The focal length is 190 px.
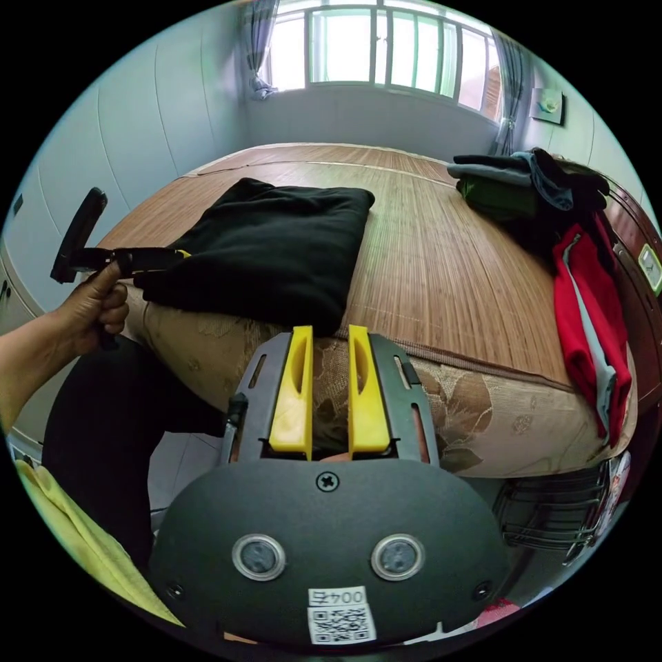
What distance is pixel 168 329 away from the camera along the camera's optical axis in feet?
0.701

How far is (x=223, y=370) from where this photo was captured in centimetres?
20.0

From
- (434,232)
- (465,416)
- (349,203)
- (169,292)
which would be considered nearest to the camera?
(465,416)

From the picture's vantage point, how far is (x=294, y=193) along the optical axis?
0.281 metres

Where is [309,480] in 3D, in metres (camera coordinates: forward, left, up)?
(0.045, 0.005, -0.041)

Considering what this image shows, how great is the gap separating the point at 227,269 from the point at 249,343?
79mm

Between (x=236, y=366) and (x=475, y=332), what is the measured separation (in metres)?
0.285

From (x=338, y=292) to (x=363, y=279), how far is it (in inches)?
3.09

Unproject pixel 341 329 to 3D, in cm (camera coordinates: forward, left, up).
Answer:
(19.8, -1.4, 0.6)

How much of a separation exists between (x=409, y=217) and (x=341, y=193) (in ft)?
0.548

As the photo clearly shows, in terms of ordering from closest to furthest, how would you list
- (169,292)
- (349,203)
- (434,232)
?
1. (169,292)
2. (349,203)
3. (434,232)

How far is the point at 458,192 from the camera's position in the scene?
1.594 feet

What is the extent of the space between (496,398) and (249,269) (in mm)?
293

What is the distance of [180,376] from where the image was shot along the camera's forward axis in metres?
0.241

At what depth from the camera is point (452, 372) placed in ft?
0.573

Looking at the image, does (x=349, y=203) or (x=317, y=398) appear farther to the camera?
(x=349, y=203)

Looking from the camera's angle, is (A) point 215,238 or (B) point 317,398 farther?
(A) point 215,238

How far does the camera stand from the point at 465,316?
0.211 meters

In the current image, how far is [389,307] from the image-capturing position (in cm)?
21.5

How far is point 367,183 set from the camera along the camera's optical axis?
0.453m

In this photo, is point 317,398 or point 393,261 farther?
point 393,261

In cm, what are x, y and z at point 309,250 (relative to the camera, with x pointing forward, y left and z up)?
(18.4, 1.9, 8.6)

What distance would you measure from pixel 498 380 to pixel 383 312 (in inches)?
6.32
